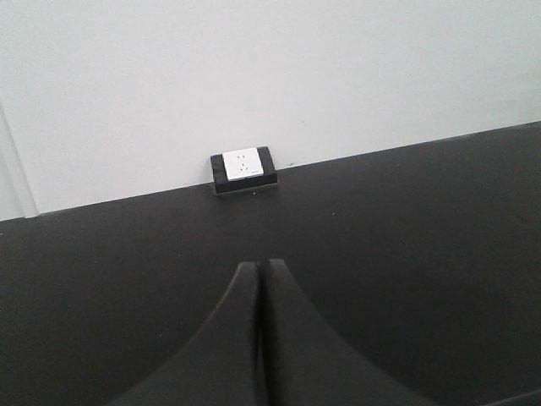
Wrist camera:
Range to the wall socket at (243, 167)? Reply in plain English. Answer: The scene depth at the wall socket at (243, 167) is 0.966m.
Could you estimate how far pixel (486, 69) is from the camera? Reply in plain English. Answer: The camera's distance to pixel (486, 69) comes out to 1.068m.
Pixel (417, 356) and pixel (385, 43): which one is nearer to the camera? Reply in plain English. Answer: For pixel (417, 356) versus pixel (385, 43), closer to the camera is pixel (417, 356).
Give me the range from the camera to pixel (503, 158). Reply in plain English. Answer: Pixel (503, 158) is at a depth of 0.911m.
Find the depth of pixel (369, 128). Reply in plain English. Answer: Seen from the camera, pixel (369, 128) lies at a depth of 1.063m.
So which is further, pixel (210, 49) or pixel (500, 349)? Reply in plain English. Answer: Seen from the camera, of pixel (210, 49) and pixel (500, 349) the further one is pixel (210, 49).
